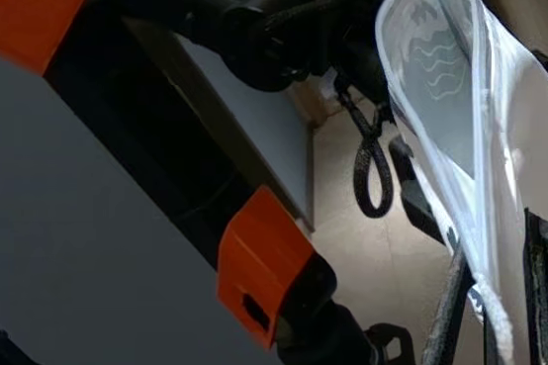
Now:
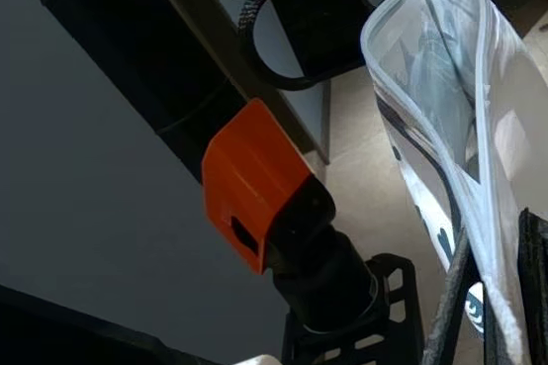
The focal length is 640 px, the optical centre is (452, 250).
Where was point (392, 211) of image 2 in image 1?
[380, 277]
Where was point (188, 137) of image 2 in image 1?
[204, 224]
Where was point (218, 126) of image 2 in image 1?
[231, 212]
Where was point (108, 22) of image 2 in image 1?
[133, 122]
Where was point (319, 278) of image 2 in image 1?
[323, 350]
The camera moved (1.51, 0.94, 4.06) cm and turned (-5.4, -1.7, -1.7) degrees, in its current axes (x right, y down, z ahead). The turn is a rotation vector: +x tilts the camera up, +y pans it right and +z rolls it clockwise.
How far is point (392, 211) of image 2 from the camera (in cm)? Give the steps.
In image 1: (380, 277)
Lens distortion: small
Corrected for the turn = (380, 277) rotated by (5.4, 1.7, 1.7) degrees = (399, 215)
Disparity in x = 399 − 392 = 7 px, too small to triangulate
Depth ≈ 214.1 cm
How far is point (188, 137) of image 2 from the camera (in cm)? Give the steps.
In image 1: (204, 224)
Lens distortion: small
Corrected for the turn = (204, 224) rotated by (5.4, 1.7, 1.7) degrees = (225, 157)
Disparity in x = 225 − 188 = 37 px
Pixels from centre = 225 − 452 = -227 px
Depth = (focal length × move right − pixels from centre × move ahead) / disparity = (640 × 1.51 − (-227) × 4.06) / 37 = (966.4 − (-921.62)) / 37 = 1888.02 / 37 = 51.0 cm
